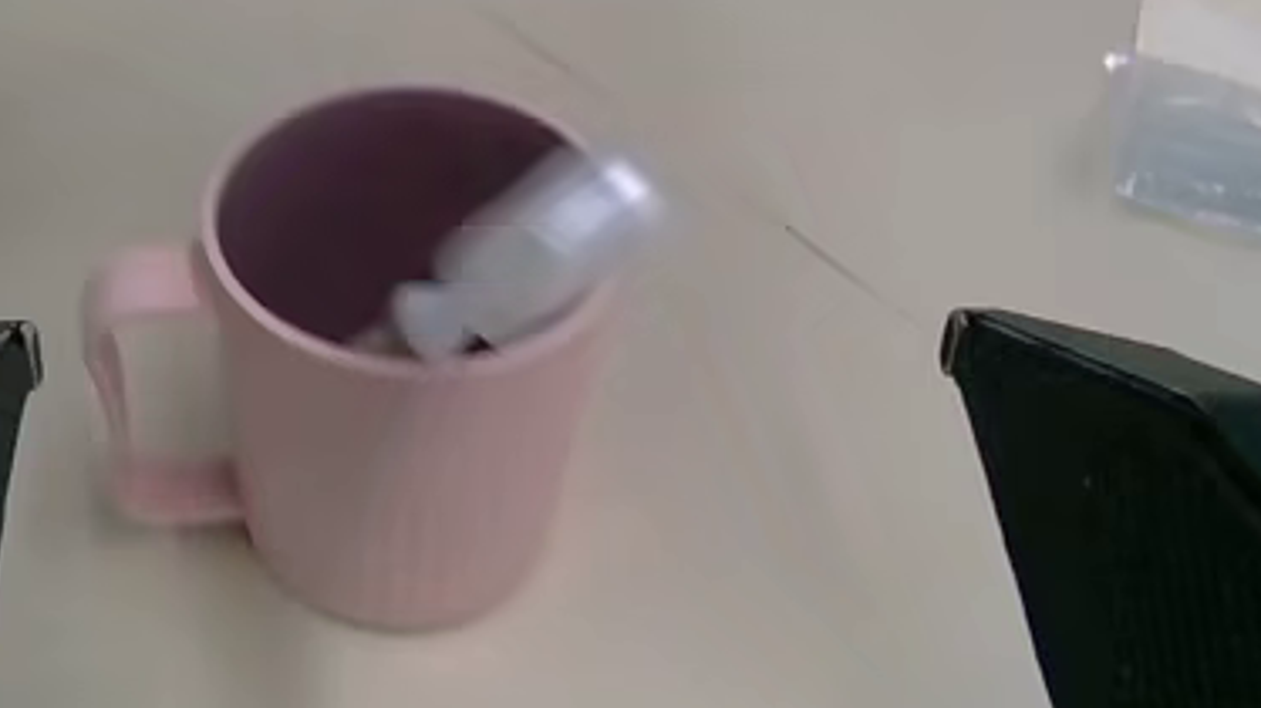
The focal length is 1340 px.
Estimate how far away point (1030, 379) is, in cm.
9.0
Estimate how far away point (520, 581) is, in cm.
30.0
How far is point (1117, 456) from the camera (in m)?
0.079
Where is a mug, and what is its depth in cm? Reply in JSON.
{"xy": [389, 483], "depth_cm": 24.8}
